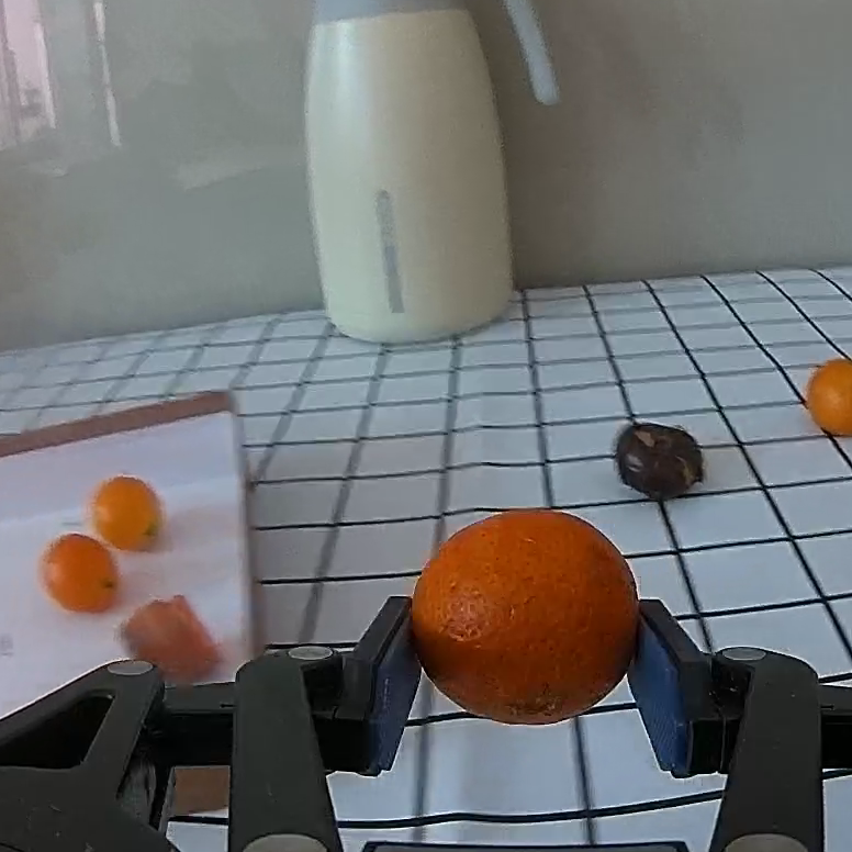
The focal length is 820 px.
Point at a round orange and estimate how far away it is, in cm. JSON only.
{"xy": [524, 612], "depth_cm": 12.8}
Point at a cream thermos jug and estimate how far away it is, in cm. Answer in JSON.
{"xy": [407, 195], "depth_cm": 49.2}
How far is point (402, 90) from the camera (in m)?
0.47
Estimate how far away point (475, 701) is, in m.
0.13
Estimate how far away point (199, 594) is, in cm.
30.2
